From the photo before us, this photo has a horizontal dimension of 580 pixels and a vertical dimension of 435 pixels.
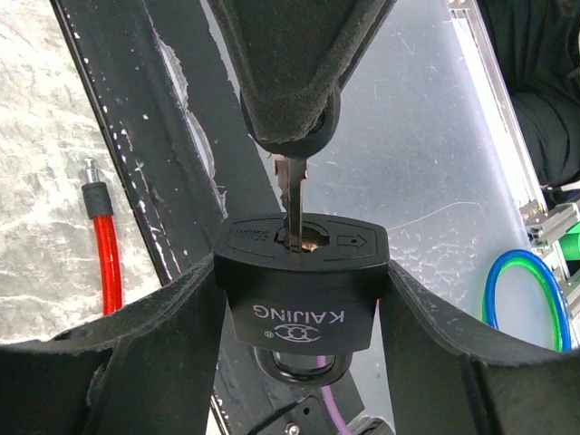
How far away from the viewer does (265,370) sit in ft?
0.53

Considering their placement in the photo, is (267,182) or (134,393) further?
(267,182)

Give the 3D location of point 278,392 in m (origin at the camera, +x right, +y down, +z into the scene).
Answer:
(-0.010, 0.158, 0.352)

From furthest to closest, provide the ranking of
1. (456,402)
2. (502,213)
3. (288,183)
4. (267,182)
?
(502,213) > (267,182) > (288,183) > (456,402)

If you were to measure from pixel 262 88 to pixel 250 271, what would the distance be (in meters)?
0.06

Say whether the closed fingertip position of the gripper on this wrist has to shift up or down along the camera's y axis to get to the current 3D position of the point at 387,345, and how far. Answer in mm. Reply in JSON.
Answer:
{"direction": "down", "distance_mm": 21}

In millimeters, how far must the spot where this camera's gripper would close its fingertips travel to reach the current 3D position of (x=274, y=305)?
26

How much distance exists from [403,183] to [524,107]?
417mm

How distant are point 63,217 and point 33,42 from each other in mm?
135

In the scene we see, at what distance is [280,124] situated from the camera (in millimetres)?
97

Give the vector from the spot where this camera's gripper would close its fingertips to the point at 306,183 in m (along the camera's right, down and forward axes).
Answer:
(0.011, -0.053, 0.249)

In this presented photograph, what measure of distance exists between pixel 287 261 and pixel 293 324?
0.03m

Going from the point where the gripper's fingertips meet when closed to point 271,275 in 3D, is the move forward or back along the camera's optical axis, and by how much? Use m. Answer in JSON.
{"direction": "back", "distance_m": 0.029}

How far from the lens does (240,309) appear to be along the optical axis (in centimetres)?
13.5

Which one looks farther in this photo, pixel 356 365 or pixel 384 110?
pixel 384 110

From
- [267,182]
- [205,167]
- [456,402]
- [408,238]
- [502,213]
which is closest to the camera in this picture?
[456,402]

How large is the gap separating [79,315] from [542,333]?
590 mm

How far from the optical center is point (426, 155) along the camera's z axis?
0.49 meters

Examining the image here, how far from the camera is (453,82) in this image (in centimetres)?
54.0

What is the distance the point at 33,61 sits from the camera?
0.31m

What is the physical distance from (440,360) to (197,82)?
1.133 ft

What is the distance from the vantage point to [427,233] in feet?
1.53

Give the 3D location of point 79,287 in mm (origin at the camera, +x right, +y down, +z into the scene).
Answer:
(-154, 52, 298)

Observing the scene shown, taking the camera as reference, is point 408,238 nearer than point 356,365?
No

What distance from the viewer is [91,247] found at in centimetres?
30.6

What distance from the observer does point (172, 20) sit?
0.36 meters

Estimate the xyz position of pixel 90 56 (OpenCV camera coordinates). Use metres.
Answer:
(-0.159, -0.129, 0.326)
